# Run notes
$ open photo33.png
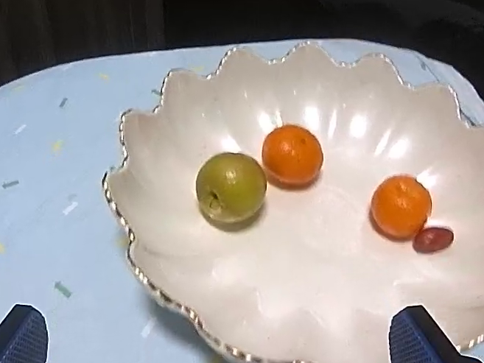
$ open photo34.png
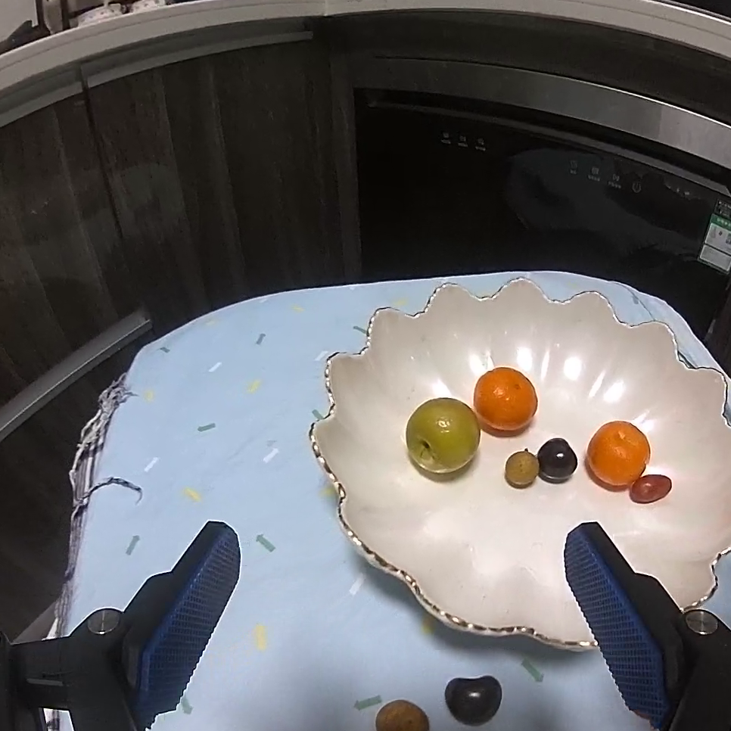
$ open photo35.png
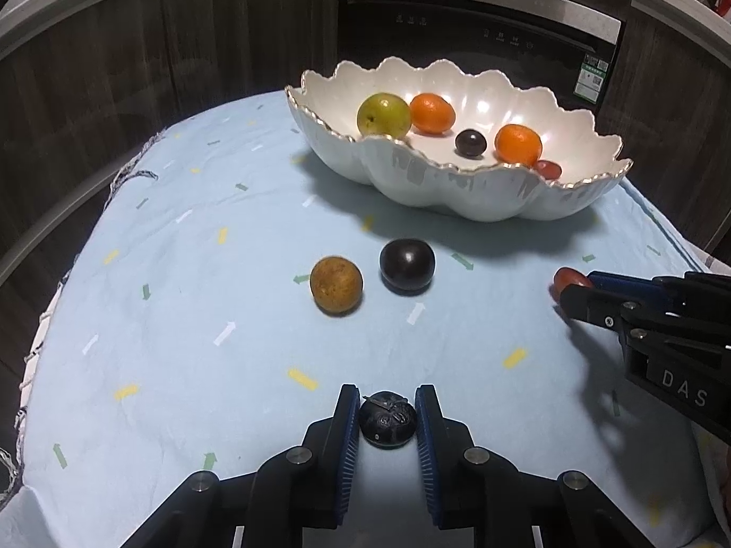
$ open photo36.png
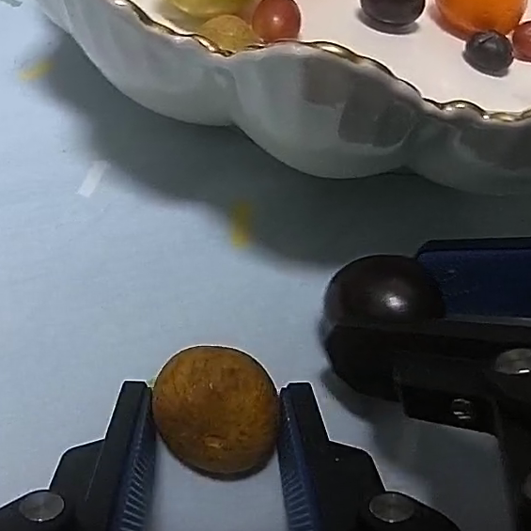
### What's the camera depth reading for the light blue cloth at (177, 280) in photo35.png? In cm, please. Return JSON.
{"answer_cm": 16}

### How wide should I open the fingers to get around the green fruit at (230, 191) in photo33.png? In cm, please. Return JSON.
{"answer_cm": 5}

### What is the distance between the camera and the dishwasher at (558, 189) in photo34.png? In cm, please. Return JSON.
{"answer_cm": 52}

